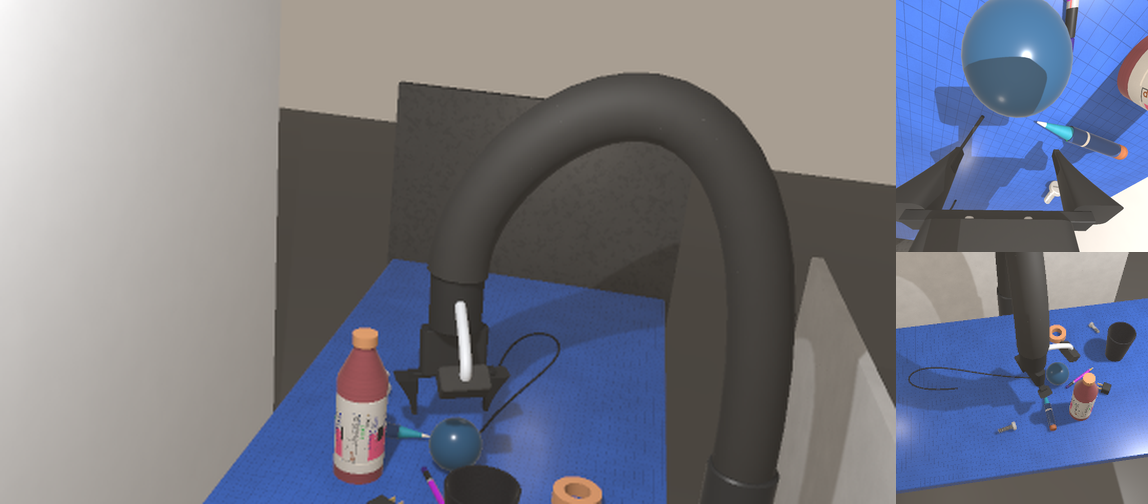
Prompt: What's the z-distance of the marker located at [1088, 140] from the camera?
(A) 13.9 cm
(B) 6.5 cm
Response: (A)

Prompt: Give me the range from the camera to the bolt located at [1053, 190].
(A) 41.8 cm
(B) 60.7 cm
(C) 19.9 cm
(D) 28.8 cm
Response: (C)

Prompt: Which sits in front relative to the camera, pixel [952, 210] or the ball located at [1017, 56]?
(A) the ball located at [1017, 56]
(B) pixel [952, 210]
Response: (A)

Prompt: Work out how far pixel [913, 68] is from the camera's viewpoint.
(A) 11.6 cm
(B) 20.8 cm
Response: (A)

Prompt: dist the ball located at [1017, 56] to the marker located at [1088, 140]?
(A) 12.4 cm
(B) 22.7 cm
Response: (A)

